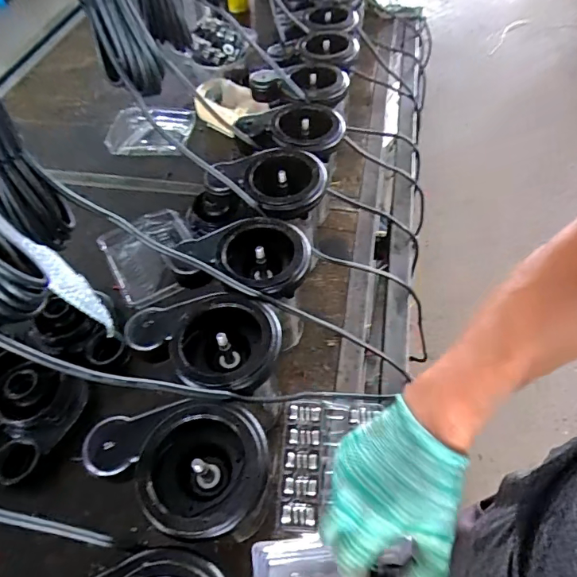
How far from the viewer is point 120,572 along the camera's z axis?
0.35 meters

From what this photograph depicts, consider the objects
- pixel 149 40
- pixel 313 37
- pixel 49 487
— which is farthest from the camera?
pixel 313 37

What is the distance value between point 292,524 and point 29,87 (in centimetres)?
107.0

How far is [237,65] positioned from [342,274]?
1.895 ft

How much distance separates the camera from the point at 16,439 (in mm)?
560

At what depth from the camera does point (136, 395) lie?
0.63 meters

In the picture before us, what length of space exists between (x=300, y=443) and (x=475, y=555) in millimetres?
223

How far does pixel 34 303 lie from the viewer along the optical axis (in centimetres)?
32.3

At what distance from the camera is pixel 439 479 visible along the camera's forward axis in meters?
0.32

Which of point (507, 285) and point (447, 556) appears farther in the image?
point (507, 285)

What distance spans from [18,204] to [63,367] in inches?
5.75

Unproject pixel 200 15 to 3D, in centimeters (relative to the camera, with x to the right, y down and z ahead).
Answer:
(-20.0, -62.3, 102.8)

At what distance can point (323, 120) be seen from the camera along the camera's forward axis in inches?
26.87

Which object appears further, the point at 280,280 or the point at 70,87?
the point at 70,87

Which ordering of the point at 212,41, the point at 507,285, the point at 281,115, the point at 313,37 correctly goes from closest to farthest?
the point at 507,285 < the point at 281,115 < the point at 313,37 < the point at 212,41

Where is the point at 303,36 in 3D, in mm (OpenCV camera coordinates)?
(30, -478, 850)

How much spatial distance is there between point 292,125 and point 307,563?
1.853 feet

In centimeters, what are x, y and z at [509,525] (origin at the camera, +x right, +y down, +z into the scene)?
(20.6, 22.2, 40.6)

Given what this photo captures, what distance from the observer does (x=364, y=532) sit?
0.31 metres

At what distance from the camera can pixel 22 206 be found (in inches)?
14.76

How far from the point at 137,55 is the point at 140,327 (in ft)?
0.95

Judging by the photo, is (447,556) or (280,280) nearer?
(447,556)

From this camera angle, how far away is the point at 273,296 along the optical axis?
508mm
